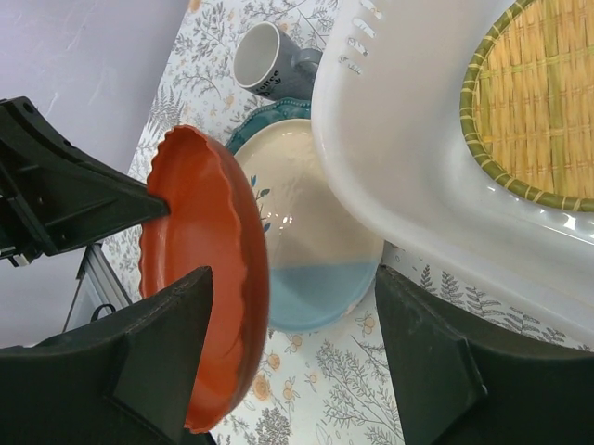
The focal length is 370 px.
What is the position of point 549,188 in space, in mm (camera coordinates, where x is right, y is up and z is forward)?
(174, 26, 249)

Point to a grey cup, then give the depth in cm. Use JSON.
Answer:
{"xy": [265, 56], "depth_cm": 37.5}

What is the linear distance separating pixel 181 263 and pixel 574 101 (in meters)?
0.300

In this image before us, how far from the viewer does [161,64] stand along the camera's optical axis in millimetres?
698

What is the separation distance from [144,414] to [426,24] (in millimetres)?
279

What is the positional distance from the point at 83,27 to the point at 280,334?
23.30 inches

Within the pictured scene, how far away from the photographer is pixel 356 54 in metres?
0.224

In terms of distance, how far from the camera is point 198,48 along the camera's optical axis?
1.986 feet

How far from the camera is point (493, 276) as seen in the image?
0.521 feet

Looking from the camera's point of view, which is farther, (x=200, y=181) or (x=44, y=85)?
(x=44, y=85)

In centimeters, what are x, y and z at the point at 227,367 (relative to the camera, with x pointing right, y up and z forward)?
(-3.6, -7.4, 19.0)

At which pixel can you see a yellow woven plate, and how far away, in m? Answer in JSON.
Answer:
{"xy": [548, 103], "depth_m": 0.260}

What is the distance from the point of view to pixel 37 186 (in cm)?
23.9

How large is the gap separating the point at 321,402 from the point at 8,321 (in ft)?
2.461

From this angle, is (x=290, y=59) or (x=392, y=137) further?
(x=290, y=59)

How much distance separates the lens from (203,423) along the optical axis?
0.584 ft

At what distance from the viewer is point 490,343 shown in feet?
0.236

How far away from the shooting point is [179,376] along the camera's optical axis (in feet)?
0.347

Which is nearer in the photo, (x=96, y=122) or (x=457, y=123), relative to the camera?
(x=457, y=123)
